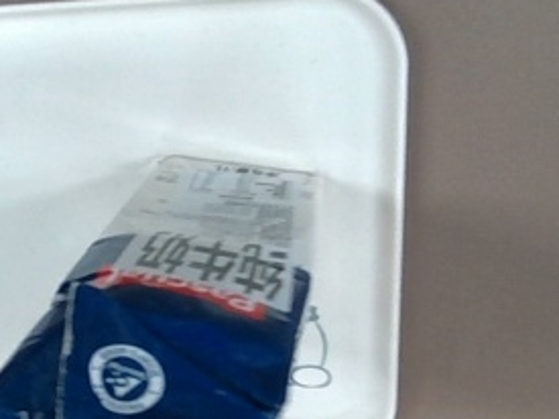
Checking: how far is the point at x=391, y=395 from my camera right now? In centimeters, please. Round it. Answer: Roughly 37 cm.
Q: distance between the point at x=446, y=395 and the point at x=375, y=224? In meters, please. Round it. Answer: I get 0.09 m.
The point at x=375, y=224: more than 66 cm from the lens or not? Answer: No
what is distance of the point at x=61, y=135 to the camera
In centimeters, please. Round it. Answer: Close to 35 cm.
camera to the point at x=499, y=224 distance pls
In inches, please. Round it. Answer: Its depth is about 14 in.
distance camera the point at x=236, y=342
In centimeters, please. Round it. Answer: Around 19 cm.
